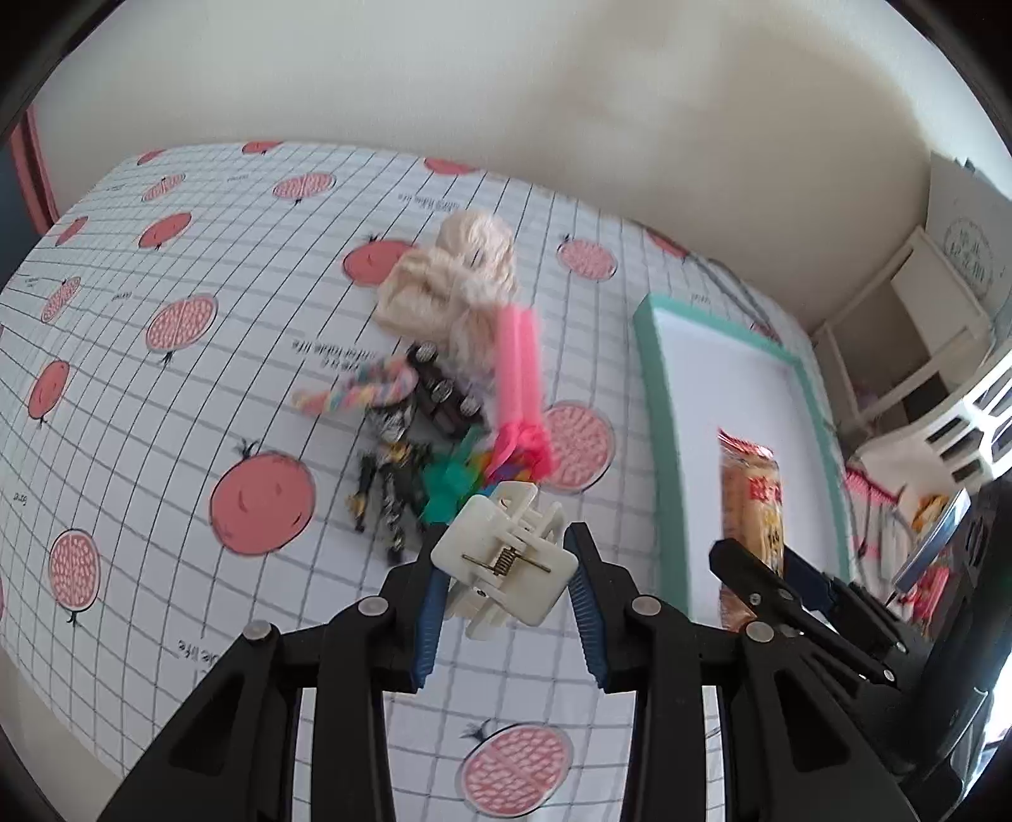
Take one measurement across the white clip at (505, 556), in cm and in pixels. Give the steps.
Real size ≈ 3.1 cm
Edge pixels: (444, 571), (560, 544)
Size in pixels = √((560 − 444)² + (571 − 544)²) = 119 px
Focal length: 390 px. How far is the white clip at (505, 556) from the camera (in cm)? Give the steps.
Distance from the camera = focal length × real size ÷ size in pixels = 390 × 3.1 ÷ 119 = 10.2 cm
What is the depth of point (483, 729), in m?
0.169
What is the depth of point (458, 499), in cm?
19.1
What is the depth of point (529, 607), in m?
0.092
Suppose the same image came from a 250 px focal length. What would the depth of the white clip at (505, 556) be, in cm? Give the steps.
Distance from the camera = focal length × real size ÷ size in pixels = 250 × 3.1 ÷ 119 = 6.5 cm
